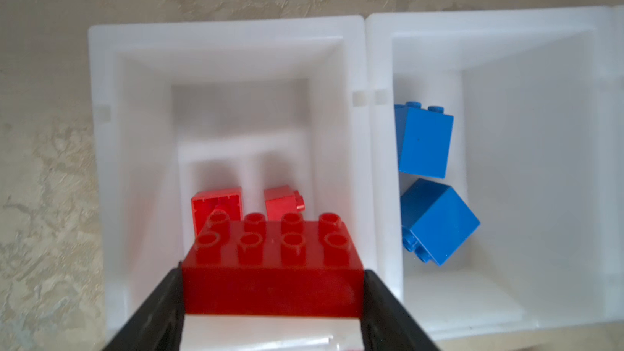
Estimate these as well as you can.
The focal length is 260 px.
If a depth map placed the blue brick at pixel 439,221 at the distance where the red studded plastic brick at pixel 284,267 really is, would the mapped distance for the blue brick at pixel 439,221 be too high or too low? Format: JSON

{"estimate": "too low"}

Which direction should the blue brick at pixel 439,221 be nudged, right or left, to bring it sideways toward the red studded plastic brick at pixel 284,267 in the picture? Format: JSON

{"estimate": "left"}

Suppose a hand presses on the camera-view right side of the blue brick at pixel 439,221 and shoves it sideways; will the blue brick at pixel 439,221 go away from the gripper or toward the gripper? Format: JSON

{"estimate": "toward the gripper"}

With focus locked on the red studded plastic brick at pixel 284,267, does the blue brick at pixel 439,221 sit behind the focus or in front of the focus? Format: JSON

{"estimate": "behind the focus"}

